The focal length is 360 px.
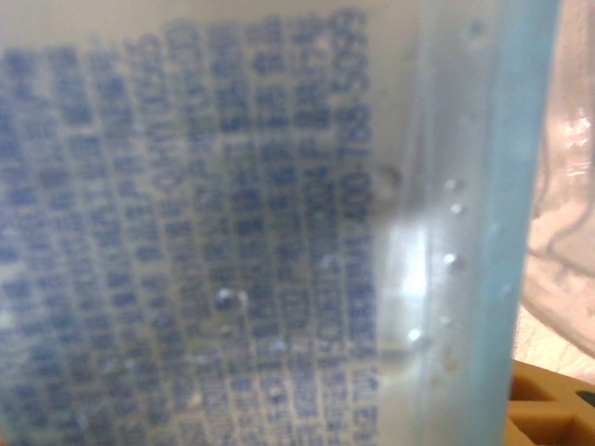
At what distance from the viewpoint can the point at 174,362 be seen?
49 millimetres

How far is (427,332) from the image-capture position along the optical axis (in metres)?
0.053
